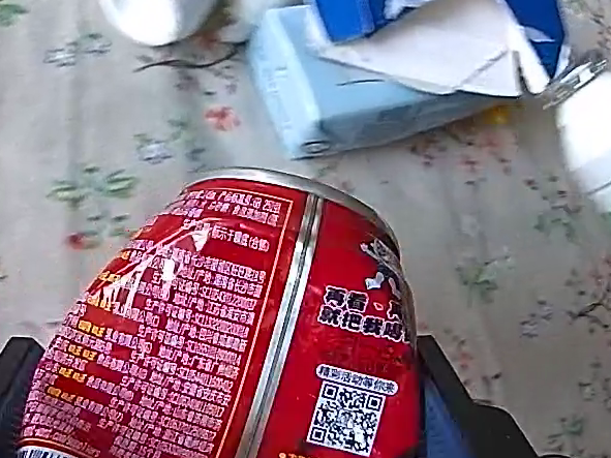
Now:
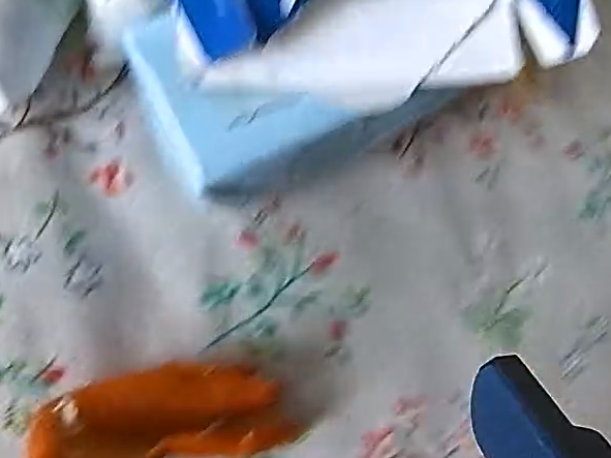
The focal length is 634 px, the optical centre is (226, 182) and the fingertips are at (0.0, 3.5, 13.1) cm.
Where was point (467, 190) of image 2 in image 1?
[459, 190]
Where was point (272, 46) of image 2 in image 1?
[369, 41]
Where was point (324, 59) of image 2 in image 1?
[398, 58]
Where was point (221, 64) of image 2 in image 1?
[336, 45]
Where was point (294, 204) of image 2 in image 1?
[347, 167]
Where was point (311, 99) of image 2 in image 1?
[389, 81]
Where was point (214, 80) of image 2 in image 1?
[330, 53]
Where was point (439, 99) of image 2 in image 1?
[457, 111]
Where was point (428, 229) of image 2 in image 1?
[433, 207]
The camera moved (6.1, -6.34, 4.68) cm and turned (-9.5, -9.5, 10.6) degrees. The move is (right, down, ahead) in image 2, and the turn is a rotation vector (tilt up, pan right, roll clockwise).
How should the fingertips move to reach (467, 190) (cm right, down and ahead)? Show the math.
Match in image 1: (459, 190)
Lens distortion: noticeable, but triangulation still works here
With the camera's turn undone = (459, 190) rotated by (9.5, 9.5, -10.6) degrees = (580, 23)
Parallax in y = 23 − 190 = -167 px
Pixels from centre = 23 − 182 = -159 px
Depth = (focal length × move down − pixels from centre × move ahead) ÷ parallax = (634 × (-6.34) − (-159) × 4.68) ÷ (-167) = (-4019.56 − (-744.12)) ÷ (-167) = -3275.44 ÷ (-167) = 19.6 cm
Right of the camera ≈ 7.8 cm
Down from the camera ≈ 0.3 cm
Offset = (right, down, depth) − fingertips = (7.8, 0.3, 19.6) − (0.0, 3.5, 13.1) = (7.8, -3.2, 6.5) cm
If I closed now, would that point be between the fingertips? no
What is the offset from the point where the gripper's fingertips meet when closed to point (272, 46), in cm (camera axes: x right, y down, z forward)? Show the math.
Match in image 1: (369, 41)
Lens distortion: small
With the camera's turn undone = (369, 41) rotated by (9.5, 9.5, -10.6) degrees = (454, -123)
Parallax in x = 454 − 272 = 182 px
Pixels from centre = 454 − 226 = 228 px
Depth = (focal length × move right − pixels from centre × move ahead) ÷ parallax = (634 × 6.1 − 228 × 4.68) ÷ 182 = (3867.4 − 1067.04) ÷ 182 = 2800.36 ÷ 182 = 15.4 cm
Right of the camera = (x − centre x) × depth ÷ focal length = (272 − 226) × 15.4 ÷ 634 = 1.1 cm
Down from the camera = (y − centre y) × depth ÷ focal length = (46 − 182) × 15.4 ÷ 634 = -3.3 cm
Offset = (right, down, depth) − fingertips = (1.1, -3.3, 15.4) − (0.0, 3.5, 13.1) = (1.1, -6.8, 2.3) cm
If I closed now, would that point be between the fingertips? no
